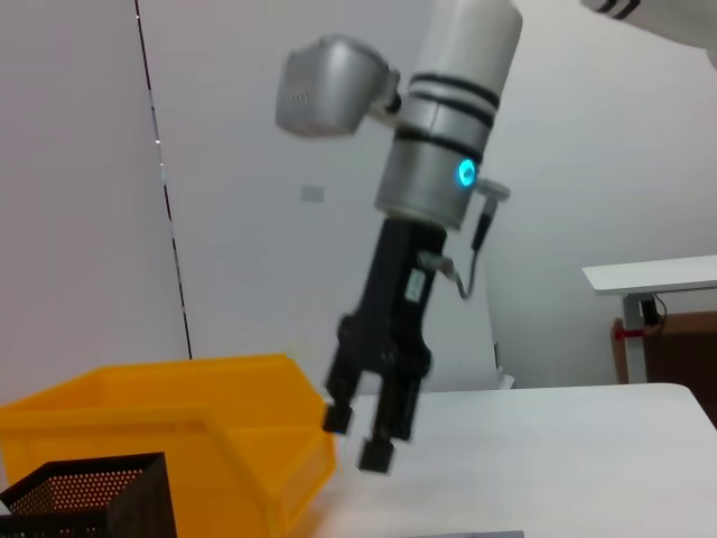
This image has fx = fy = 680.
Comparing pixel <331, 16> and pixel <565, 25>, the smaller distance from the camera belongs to pixel <331, 16>.
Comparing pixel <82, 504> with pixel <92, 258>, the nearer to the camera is pixel <82, 504>.
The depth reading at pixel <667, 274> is 1916 millimeters.
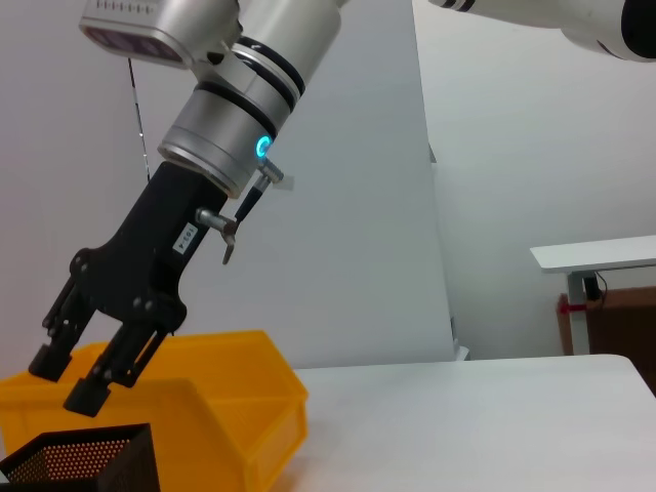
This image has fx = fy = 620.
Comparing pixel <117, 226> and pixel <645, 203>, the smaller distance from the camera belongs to pixel <117, 226>.
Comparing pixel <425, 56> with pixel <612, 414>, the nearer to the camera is pixel <612, 414>.
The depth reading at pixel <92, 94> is 783 millimeters.
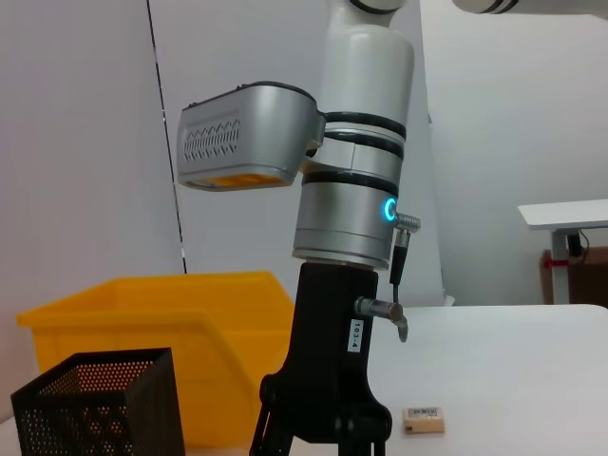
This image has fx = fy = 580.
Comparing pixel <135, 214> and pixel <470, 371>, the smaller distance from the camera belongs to pixel <470, 371>.
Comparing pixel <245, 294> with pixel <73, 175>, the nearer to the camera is pixel <245, 294>.
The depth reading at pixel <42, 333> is 488 millimeters.
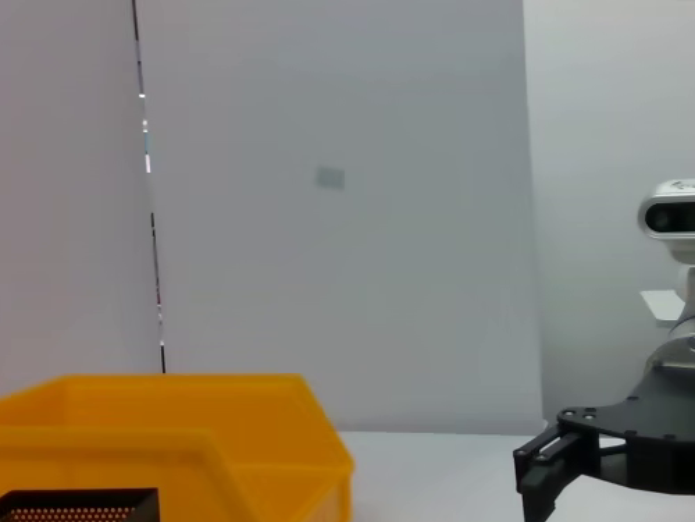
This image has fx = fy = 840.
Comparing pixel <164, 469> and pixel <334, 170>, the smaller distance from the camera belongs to pixel <164, 469>.
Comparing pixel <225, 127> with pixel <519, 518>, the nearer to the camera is pixel <519, 518>.
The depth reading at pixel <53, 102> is 741 millimeters.
